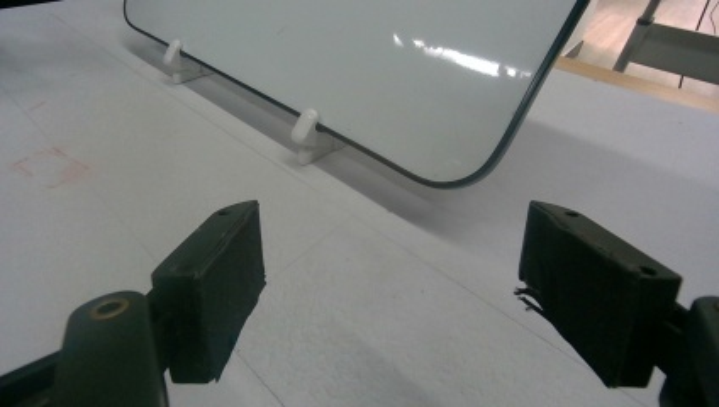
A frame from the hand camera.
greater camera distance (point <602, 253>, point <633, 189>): Point <633, 189>.
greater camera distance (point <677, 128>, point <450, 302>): Point <677, 128>.
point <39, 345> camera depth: 15.3 centimeters.
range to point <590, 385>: 14.8 centimeters.
